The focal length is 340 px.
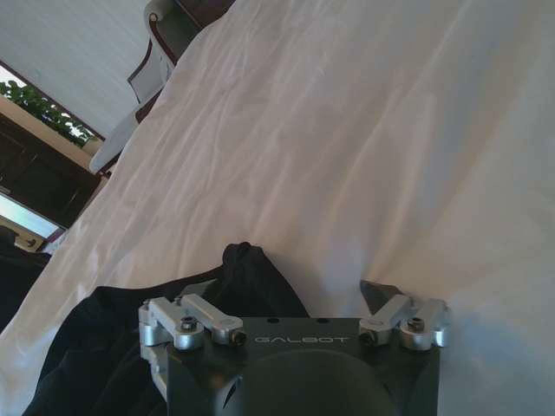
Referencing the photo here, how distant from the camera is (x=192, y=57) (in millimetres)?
1204

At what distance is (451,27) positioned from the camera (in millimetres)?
282

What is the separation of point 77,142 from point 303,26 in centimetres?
570.1

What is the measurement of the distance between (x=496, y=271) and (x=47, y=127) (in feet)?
18.423

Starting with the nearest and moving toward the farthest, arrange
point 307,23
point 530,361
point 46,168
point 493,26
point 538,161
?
point 530,361
point 538,161
point 493,26
point 307,23
point 46,168

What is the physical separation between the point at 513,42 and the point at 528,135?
0.089 meters

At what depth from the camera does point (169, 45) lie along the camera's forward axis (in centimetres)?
267.0

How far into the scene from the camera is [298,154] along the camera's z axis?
0.315 meters

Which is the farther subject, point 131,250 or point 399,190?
point 131,250

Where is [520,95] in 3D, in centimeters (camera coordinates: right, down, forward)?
(14.6, -6.8, 19.9)

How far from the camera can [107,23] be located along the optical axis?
10.636 feet

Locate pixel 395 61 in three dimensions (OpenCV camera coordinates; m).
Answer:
(0.111, -0.136, 0.307)

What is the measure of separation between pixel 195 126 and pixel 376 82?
378 mm

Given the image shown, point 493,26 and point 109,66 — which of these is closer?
point 493,26

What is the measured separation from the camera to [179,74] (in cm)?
116.5

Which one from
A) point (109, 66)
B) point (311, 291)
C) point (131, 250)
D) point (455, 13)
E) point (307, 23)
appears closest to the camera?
point (311, 291)

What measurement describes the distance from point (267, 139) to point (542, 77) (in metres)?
0.240

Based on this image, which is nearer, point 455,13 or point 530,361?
point 530,361

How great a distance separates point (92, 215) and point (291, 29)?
0.527 m

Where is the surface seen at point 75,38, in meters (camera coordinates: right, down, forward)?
(-1.984, -1.726, 3.367)

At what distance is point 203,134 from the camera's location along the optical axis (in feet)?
1.749

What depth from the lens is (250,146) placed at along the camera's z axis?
1.291ft

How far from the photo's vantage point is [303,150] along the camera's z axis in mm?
313
